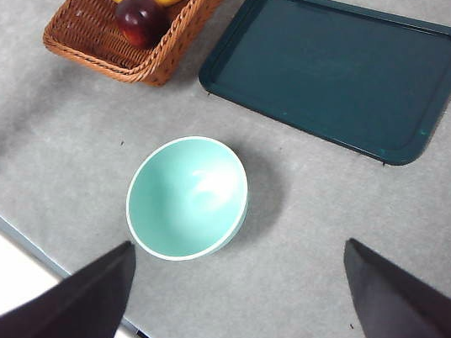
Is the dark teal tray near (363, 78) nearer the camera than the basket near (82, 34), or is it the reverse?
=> dark teal tray
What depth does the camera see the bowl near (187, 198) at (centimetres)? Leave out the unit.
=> 40.3
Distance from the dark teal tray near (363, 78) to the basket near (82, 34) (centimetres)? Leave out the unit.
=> 37.5
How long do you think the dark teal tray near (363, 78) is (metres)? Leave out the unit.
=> 0.267
